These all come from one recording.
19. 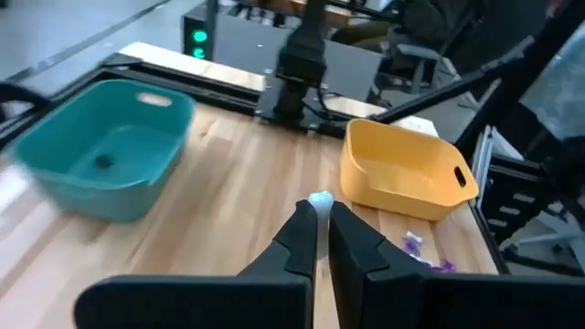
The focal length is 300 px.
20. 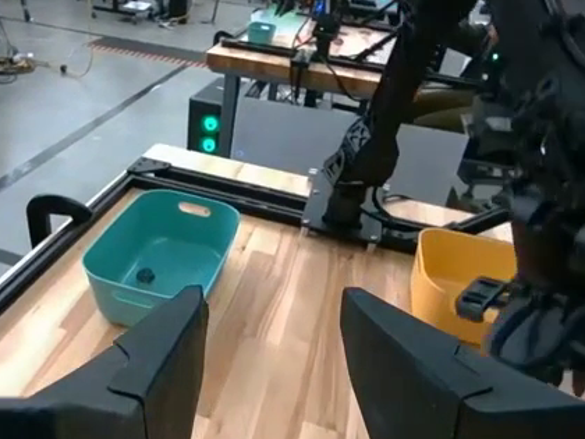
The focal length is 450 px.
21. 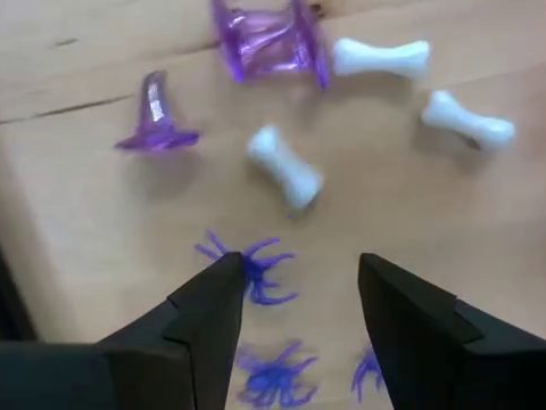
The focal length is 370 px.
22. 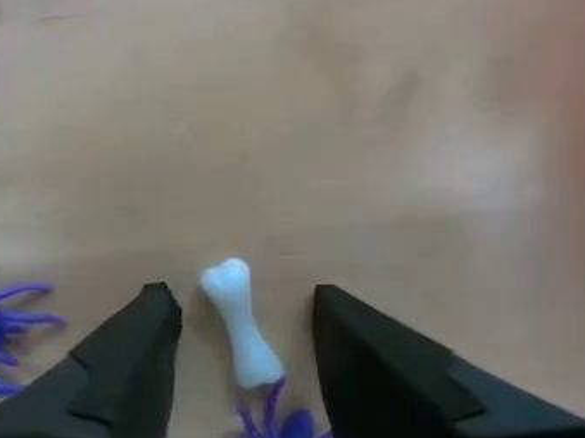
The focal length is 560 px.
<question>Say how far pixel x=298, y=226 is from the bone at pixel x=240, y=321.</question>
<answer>1.9 centimeters.</answer>
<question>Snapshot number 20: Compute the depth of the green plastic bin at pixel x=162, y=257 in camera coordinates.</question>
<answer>62.2 centimeters.</answer>
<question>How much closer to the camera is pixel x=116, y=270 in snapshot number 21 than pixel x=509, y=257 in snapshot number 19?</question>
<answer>148.8 centimeters.</answer>
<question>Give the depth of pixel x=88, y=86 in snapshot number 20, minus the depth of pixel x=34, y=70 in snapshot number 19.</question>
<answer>166.4 centimeters.</answer>
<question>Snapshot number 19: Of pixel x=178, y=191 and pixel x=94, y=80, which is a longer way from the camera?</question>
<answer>Pixel x=94, y=80.</answer>
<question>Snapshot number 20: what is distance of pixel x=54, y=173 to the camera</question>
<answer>247.6 centimeters.</answer>
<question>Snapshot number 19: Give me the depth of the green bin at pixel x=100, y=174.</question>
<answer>40.5 centimeters.</answer>
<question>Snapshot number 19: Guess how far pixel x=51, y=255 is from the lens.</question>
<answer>32.0 centimeters.</answer>
